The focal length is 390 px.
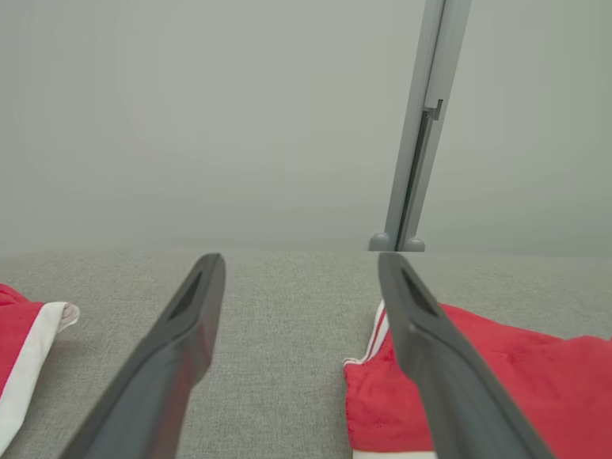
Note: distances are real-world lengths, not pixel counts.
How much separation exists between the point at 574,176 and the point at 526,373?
0.651 meters

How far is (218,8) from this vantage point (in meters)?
0.594

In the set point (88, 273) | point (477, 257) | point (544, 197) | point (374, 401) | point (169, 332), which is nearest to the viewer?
point (169, 332)

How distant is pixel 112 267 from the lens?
0.396 m

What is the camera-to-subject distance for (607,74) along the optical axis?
2.112ft

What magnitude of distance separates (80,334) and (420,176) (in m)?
0.606

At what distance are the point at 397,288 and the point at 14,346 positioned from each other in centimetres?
25.4

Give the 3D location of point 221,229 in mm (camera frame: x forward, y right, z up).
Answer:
(763, -166, -1)

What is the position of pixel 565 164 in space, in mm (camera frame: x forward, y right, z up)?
(713, 486, 123)

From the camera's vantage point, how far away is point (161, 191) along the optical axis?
72.0 centimetres

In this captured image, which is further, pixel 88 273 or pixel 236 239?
pixel 236 239

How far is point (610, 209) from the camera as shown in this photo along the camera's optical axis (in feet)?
2.489

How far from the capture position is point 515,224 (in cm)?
76.9

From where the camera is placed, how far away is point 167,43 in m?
0.612

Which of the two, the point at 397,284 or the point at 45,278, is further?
the point at 45,278

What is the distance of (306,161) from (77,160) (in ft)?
1.329

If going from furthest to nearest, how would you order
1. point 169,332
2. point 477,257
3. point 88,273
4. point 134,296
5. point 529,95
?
1. point 529,95
2. point 477,257
3. point 88,273
4. point 134,296
5. point 169,332

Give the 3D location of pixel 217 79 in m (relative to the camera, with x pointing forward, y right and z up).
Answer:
(0.639, -0.145, 0.246)

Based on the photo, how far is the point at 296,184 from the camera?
729mm

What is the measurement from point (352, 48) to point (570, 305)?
0.486 m

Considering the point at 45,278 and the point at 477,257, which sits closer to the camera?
the point at 45,278

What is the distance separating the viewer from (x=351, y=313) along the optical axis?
13.16 inches

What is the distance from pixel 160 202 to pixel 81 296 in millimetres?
409
